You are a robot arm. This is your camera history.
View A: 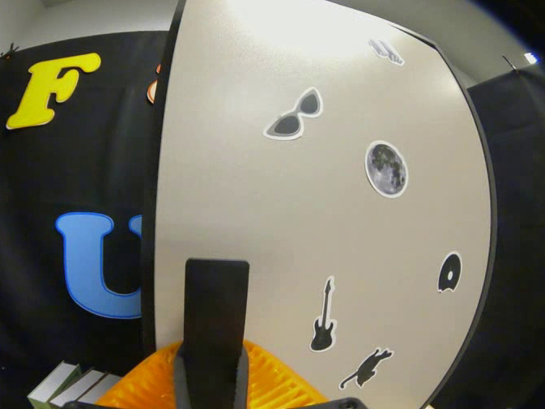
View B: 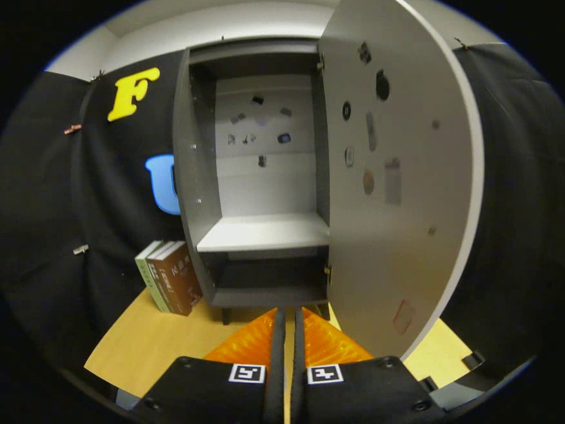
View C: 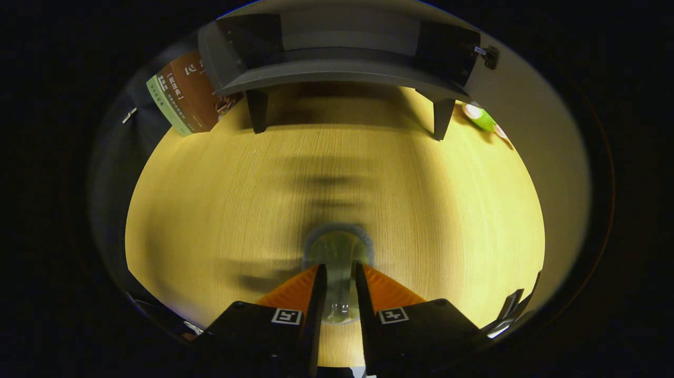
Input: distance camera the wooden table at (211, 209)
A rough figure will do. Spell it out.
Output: One hundred ninety-four millimetres
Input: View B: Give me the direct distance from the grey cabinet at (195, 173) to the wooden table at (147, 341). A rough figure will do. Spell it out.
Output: Six hundred fifteen millimetres
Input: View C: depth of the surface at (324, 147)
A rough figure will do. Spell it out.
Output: Two hundred thirty-seven millimetres
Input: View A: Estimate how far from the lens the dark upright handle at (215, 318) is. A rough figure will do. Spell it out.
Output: One hundred ten millimetres
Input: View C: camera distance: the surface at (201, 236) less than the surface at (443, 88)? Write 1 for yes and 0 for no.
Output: 0
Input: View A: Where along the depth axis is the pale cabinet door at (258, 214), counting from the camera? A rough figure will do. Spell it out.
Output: One hundred fifty-six millimetres
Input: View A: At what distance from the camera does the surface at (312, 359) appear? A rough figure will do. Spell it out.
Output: One hundred fifty-six millimetres
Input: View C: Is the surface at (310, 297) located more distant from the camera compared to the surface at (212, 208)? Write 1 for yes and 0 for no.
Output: 0
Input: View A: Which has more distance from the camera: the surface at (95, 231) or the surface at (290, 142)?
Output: The surface at (95, 231)
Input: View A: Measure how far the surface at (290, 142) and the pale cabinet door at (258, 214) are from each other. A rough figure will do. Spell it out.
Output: Fifty-seven millimetres
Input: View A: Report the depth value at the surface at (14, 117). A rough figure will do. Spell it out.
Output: Four hundred thirty-nine millimetres
